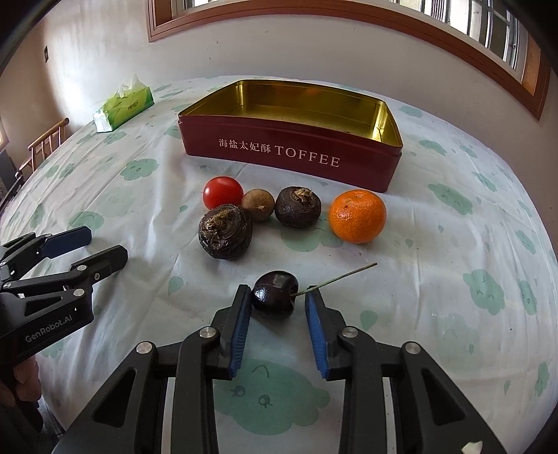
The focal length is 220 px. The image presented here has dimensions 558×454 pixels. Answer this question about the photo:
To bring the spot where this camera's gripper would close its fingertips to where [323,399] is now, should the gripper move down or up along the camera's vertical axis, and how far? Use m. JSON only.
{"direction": "down", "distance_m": 0.053}

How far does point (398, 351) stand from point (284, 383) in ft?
0.210

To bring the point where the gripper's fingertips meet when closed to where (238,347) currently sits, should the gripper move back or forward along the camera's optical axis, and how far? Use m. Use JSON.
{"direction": "back", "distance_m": 0.051}

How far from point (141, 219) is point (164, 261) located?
0.060m

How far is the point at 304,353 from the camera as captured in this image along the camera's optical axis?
109 millimetres

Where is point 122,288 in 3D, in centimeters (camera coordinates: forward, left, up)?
(12.5, 11.5, -3.8)

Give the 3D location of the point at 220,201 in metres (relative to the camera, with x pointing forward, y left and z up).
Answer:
(0.151, 0.042, 0.026)

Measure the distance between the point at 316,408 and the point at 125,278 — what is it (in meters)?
0.156

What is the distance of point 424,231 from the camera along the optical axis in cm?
16.2

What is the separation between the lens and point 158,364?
0.061 metres

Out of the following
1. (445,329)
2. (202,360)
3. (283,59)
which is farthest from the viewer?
(283,59)

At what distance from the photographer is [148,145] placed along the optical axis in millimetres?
252

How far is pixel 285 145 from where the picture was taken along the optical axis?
0.603ft

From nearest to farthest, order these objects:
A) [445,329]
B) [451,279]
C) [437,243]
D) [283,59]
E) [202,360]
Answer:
[202,360] → [445,329] → [451,279] → [437,243] → [283,59]

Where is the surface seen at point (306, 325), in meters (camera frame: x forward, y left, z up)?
(0.119, -0.017, -0.052)

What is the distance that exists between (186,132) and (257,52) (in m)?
0.588

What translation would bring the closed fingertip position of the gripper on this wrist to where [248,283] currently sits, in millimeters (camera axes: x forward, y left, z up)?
(5, 20, 7)

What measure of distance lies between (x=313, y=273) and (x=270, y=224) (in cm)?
5.0

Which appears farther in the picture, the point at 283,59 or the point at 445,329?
the point at 283,59

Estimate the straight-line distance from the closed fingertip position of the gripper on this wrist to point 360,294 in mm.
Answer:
53

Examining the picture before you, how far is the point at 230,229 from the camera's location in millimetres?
133

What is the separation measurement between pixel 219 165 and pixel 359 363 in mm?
210

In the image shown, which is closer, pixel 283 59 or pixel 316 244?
pixel 316 244

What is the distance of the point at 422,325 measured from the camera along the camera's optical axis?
113 mm

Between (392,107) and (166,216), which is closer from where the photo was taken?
(166,216)

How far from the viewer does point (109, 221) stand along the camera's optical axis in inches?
6.51

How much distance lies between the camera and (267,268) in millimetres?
141
